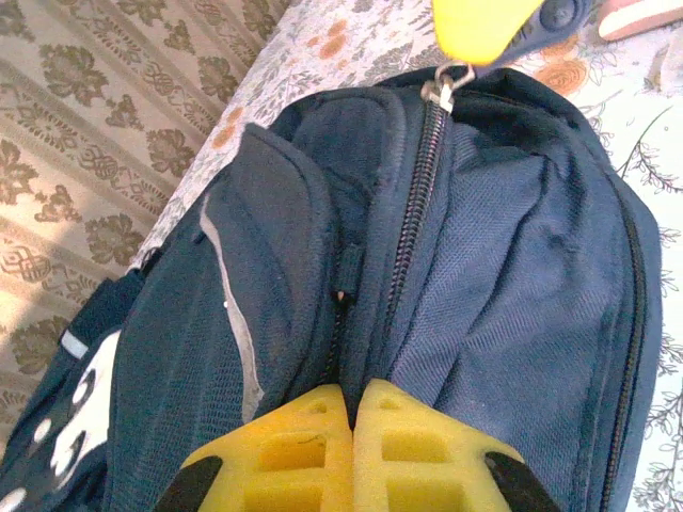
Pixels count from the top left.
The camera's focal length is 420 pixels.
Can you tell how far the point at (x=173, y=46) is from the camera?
Approx. 56.2 centimeters.
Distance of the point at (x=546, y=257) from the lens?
Approx. 14.0 centimeters.
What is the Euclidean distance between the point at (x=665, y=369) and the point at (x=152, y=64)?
Approx. 61.5 centimeters.
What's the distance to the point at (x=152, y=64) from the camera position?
Approx. 54.2 centimeters.
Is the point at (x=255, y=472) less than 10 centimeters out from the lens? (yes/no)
Yes.
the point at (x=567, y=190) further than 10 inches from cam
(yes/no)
No.
